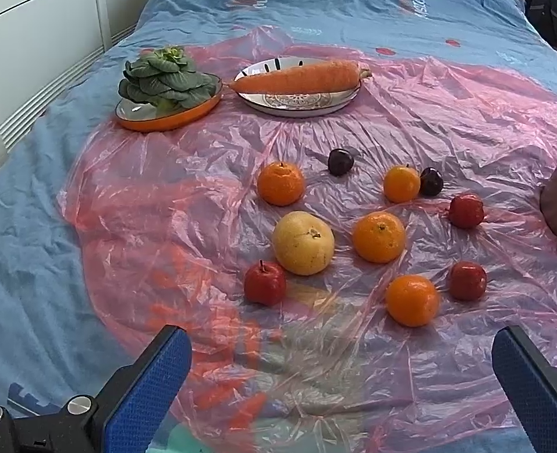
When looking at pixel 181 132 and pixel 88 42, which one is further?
pixel 88 42

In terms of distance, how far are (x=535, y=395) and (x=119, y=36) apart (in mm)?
1669

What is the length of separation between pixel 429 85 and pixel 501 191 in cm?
28.1

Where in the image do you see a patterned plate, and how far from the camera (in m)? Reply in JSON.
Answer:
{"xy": [299, 103], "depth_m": 0.479}

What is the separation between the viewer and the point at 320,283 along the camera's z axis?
28.4 cm

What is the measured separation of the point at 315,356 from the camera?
23.8cm

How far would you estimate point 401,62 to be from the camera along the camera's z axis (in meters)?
0.570

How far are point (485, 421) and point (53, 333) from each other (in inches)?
13.63

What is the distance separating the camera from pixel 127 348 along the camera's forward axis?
24.1cm

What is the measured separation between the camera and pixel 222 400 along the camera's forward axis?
21.8 cm

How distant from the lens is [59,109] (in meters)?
0.555

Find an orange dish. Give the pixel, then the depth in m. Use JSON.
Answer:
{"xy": [174, 119], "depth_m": 0.454}

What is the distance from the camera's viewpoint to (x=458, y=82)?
508mm

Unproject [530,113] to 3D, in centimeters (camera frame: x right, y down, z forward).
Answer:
(40.3, -18.9, 45.4)

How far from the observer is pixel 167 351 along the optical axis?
0.102 m

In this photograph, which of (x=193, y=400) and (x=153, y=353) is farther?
(x=193, y=400)

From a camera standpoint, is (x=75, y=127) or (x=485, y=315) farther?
(x=75, y=127)

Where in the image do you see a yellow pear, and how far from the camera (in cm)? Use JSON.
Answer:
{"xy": [303, 241], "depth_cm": 27.7}

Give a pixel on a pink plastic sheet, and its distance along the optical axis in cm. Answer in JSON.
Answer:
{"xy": [395, 124], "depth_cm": 42.1}

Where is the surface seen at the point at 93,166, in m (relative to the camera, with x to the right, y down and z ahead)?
(-0.228, -0.071, 0.391)

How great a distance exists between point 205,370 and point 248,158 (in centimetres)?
23.6
